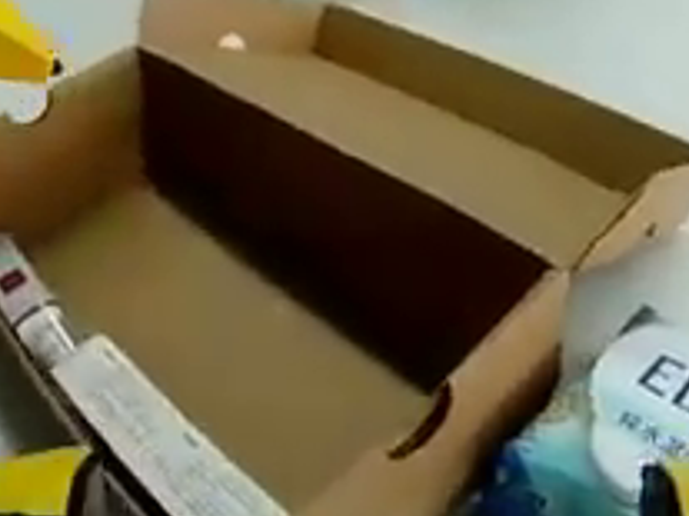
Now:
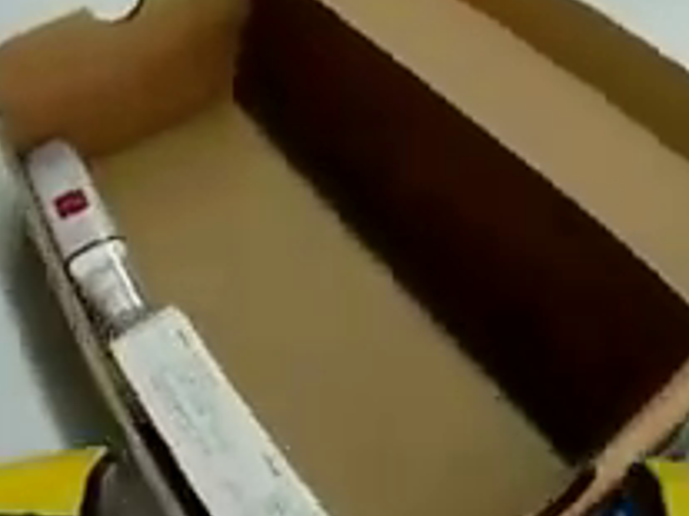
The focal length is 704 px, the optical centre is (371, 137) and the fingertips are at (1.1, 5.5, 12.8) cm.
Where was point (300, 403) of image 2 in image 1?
[212, 391]
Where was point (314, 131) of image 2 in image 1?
[211, 194]
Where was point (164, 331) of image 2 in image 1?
[93, 353]
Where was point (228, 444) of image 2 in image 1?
[153, 429]
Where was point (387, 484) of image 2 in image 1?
[284, 436]
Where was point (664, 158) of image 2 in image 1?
[521, 157]
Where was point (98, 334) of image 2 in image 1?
[44, 374]
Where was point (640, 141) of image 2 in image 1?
[499, 147]
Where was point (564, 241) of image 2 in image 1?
[426, 230]
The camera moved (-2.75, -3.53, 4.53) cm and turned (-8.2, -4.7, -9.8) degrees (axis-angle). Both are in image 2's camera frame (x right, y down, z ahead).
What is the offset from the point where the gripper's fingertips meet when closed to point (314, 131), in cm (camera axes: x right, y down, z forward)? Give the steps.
In image 1: (211, 194)
Lens distortion: small
Without the rotation = (211, 194) rotated by (8.2, 4.7, 9.8) degrees = (272, 71)
Parallax in y = 71 - 131 = -60 px
Pixels from centre = 71 - 137 = -66 px
Depth = (focal length * move down - pixels from centre * move ahead) / parallax = (704 * (-3.53) - (-66) * 4.53) / (-60) = (-2485.12 - (-298.98)) / (-60) = -2186.14 / (-60) = 36.4 cm
Right of the camera = (x - centre x) * depth / focal length = (314 - 371) * 36.4 / 704 = -2.9 cm
Down from the camera = (y - centre y) * depth / focal length = (131 - 137) * 36.4 / 704 = -0.3 cm
From the fingertips = (right, down, depth) - fingertips = (-2.9, -0.3, 36.4) - (1.1, 5.5, 12.8) = (-4.0, -5.8, 23.6) cm
Would the fingertips close on that exact spot? no
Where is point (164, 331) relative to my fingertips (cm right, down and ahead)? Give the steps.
In image 1: (93, 353)
Lens distortion: significant, but it mostly cancels in the depth
Without the rotation = (93, 353) rotated by (8.2, 4.7, 9.8) degrees = (142, 200)
Parallax in y = 200 - 331 = -131 px
Pixels from centre = 200 - 137 = 63 px
Depth = (focal length * move down - pixels from centre * move ahead) / parallax = (704 * (-3.53) - 63 * 4.53) / (-131) = (-2485.12 - 285.39) / (-131) = -2770.51 / (-131) = 21.1 cm
Right of the camera: about -6.6 cm
Down from the camera: about 6.2 cm
From the fingertips = (right, down, depth) - fingertips = (-6.6, 6.2, 21.1) - (1.1, 5.5, 12.8) = (-7.7, 0.7, 8.3) cm
Would the fingertips close on that exact spot? no
